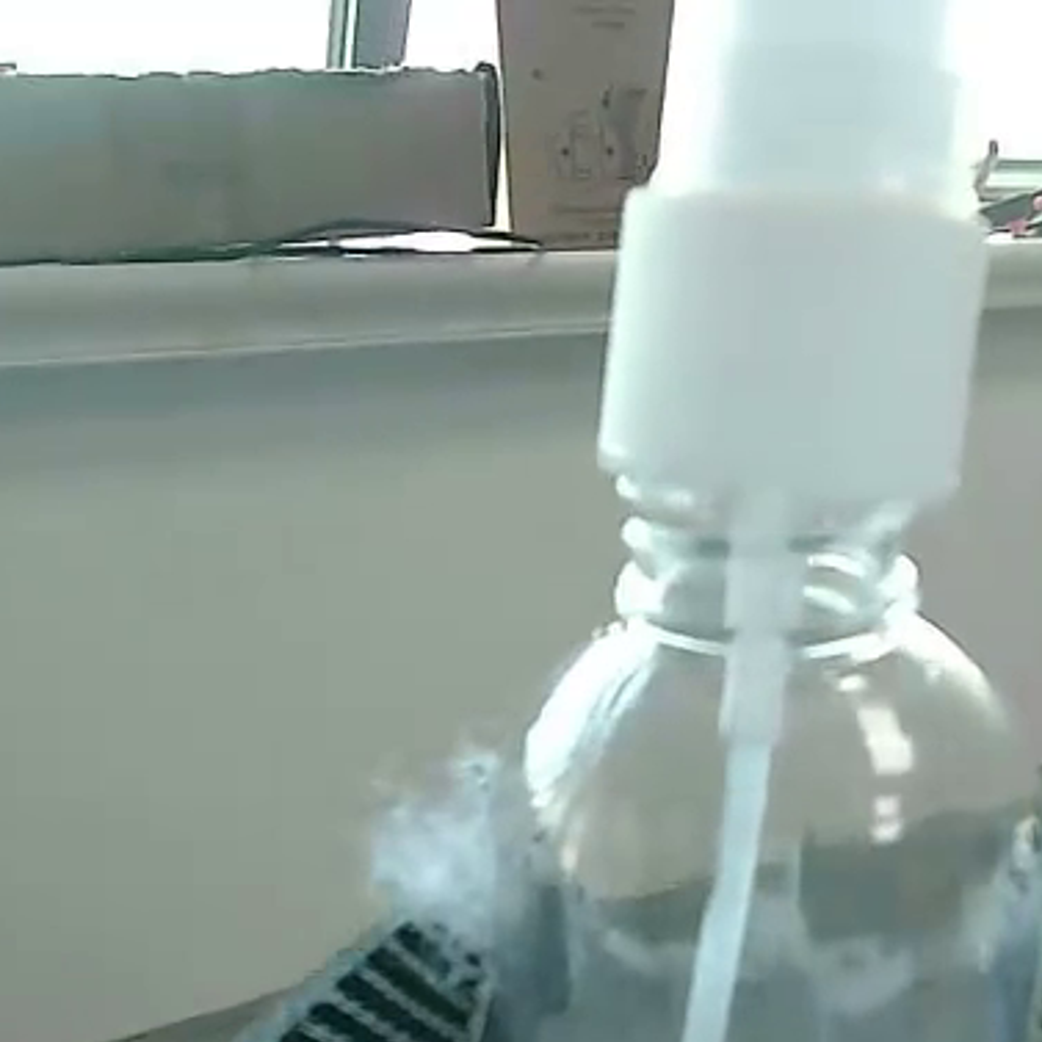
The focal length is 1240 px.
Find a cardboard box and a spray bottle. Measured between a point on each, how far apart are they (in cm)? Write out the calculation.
Cardboard box: at (12, 167), depth: about 37.2 cm
Spray bottle: at (786, 789), depth: about 9.8 cm
Offset in the image plane: about 25.1 cm
Depth offset = 37.2 - 9.8 = 27.4 cm
Total distance = sqrt(offset in the image plane^2 + depth offset^2) = sqrt(25.1^2 + 27.4^2) = 37.2 cm
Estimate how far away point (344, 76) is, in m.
0.415
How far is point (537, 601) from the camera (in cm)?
51.2
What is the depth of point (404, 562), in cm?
48.0
